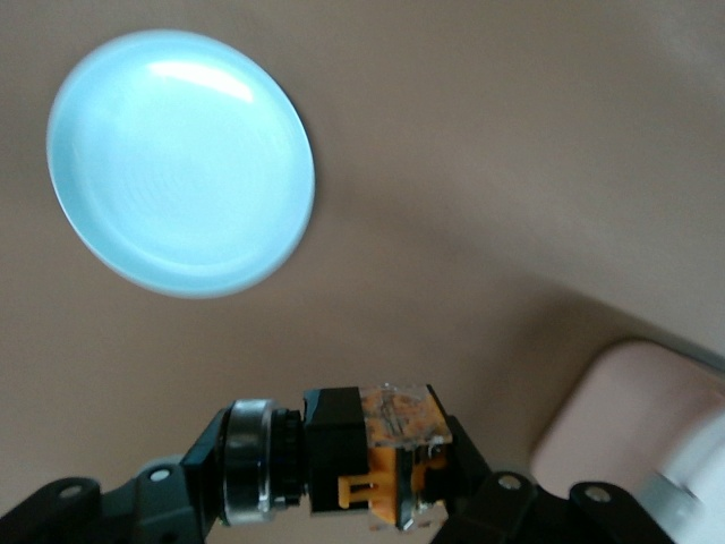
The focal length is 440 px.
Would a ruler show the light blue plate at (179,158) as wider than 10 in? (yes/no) no
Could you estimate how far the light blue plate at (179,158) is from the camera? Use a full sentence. The camera sees the light blue plate at (179,158) at a depth of 0.322 m.
